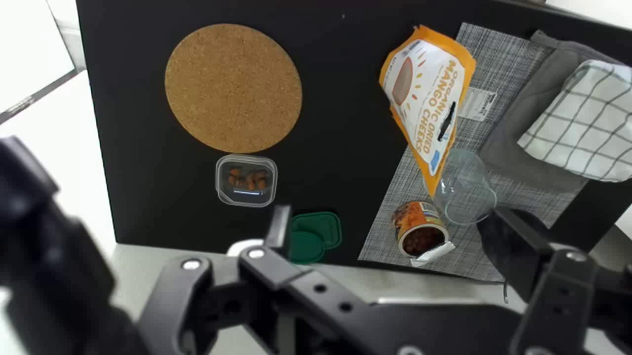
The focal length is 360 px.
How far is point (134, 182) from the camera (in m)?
0.580
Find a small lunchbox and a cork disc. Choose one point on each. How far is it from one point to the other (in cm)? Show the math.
Small lunchbox: pixel (223, 190), depth ≈ 59.4 cm
Cork disc: pixel (233, 89), depth ≈ 49.3 cm
Offset in the image plane ≈ 14.6 cm
Depth offset = 59.4 - 49.3 = 10.1 cm
Distance = sqrt(offset in the image plane^2 + depth offset^2) = sqrt(14.6^2 + 10.1^2) = 17.8 cm
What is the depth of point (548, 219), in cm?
64.2
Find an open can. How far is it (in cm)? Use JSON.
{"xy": [414, 222], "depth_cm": 57.6}
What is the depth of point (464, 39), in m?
0.467
